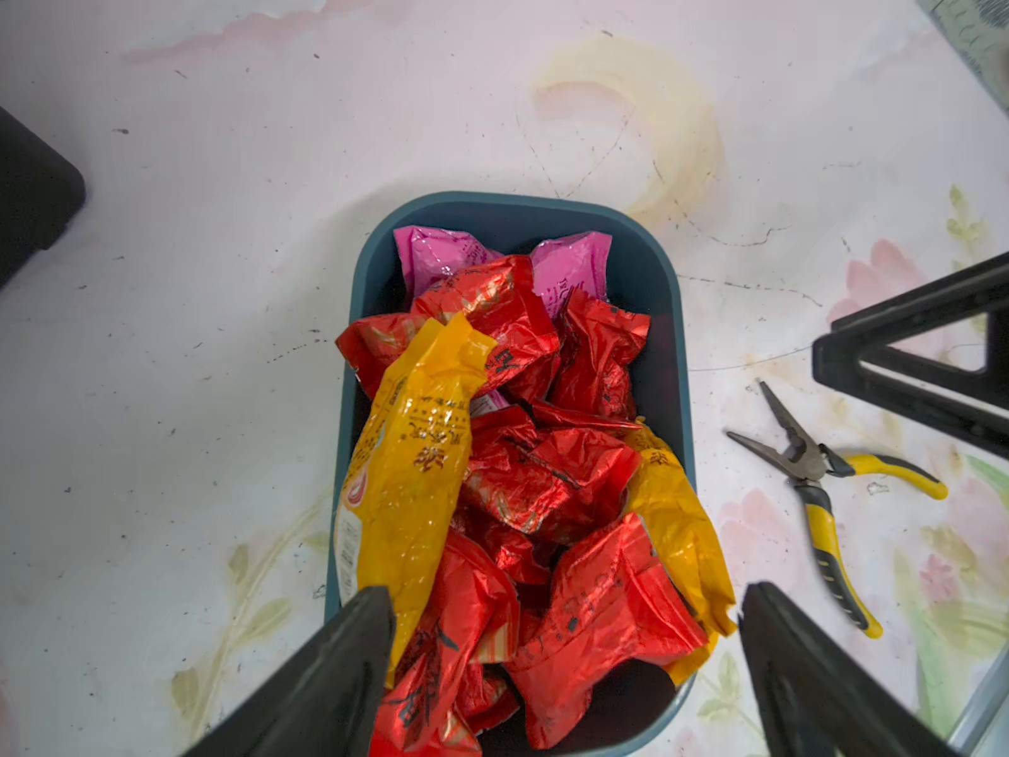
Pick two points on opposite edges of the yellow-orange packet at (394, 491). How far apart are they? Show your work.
Actual span ~ 3.9 cm
Opposite edges: (345, 477), (454, 508)
Span in the image = sqrt((454 - 345)**2 + (508 - 477)**2) = 113 px
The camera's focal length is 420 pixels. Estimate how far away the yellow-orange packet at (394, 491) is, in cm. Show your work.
Distance = focal length * actual span / span in the image = 420 * 3.9 / 113 = 14.5 cm
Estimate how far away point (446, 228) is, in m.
0.228
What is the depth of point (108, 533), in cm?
21.6
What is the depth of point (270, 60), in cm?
28.0
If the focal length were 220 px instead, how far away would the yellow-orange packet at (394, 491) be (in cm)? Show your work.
Distance = focal length * actual span / span in the image = 220 * 3.9 / 113 = 7.6 cm
